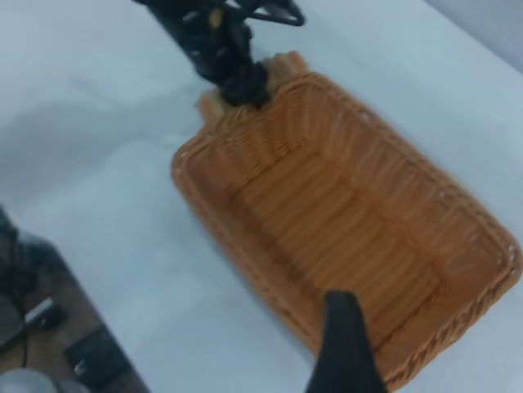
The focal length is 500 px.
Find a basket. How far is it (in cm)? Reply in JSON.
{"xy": [315, 196], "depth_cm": 54.7}
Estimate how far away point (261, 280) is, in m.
0.435
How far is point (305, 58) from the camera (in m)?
0.652
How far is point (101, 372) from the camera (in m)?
1.249
